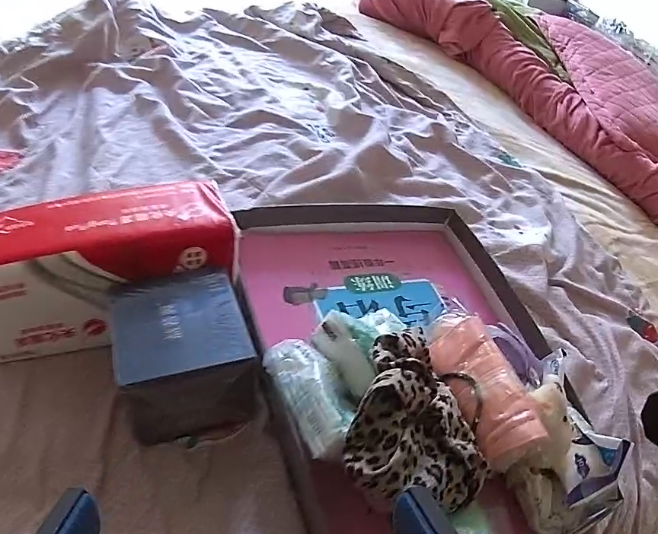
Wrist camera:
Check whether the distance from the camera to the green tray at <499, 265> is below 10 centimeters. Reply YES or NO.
I'd need a view that shows the green tray, and this one doesn't.
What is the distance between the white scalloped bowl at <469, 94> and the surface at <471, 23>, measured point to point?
I'd need a view that shows the white scalloped bowl, and this one doesn't.
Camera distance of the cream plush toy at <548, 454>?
24.8 centimeters
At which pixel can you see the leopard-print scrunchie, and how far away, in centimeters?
<407, 432>, 21.5 centimeters
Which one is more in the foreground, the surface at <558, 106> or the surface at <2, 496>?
the surface at <2, 496>
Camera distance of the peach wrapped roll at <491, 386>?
25.0 centimeters
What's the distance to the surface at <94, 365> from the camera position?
27.7 centimeters
